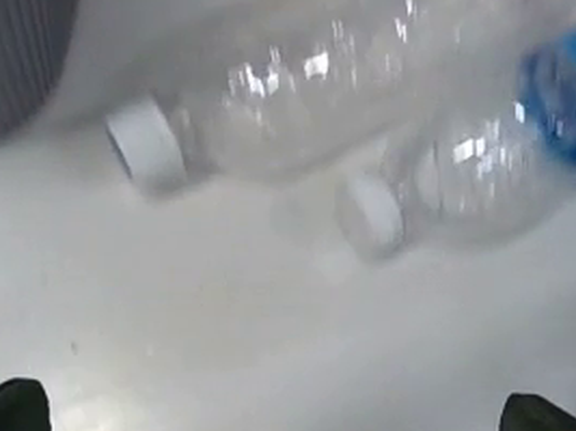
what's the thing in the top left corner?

It's a dark grey object with a ribbed surface and a rounded edge, only partly in view.

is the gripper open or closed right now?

Open, jaws wide apart

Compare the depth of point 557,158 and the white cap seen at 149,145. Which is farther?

My answer is point 557,158.

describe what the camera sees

Two clear plastic bottles with white caps lie on their sides on a pale surface, with a ribbed grey object at one corner and two dark gripper tips at the bottom edge.

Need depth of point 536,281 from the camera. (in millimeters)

I'd estimate 373 mm.

